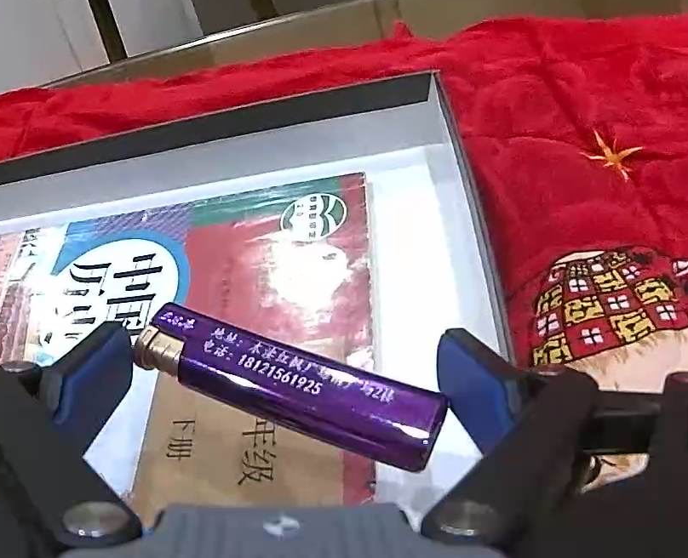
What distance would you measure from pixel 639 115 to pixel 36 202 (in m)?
0.331

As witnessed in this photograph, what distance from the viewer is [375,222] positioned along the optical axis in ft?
0.902

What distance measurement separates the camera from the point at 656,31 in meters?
0.328

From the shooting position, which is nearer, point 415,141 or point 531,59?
point 415,141

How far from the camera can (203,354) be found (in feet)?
0.467

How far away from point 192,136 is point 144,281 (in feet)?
0.264

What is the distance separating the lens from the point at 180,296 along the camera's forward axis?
0.270 m

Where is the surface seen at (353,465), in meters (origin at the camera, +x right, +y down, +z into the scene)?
(0.004, 0.061, 0.200)

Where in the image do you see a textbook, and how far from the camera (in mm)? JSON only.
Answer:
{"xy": [291, 255], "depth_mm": 273}

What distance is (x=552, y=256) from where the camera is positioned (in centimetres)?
24.5

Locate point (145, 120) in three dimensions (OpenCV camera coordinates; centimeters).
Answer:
(-12.7, -10.0, 38.3)

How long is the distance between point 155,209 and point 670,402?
0.277 metres

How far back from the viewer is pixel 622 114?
289mm

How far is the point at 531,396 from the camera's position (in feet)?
0.323

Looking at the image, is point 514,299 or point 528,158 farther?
point 528,158

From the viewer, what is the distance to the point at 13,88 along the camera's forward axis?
177.2cm

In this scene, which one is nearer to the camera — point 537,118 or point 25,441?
point 25,441

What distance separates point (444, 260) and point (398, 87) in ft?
0.307

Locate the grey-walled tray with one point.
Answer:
(461, 188)

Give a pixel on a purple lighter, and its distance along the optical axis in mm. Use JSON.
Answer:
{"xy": [307, 392], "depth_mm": 135}
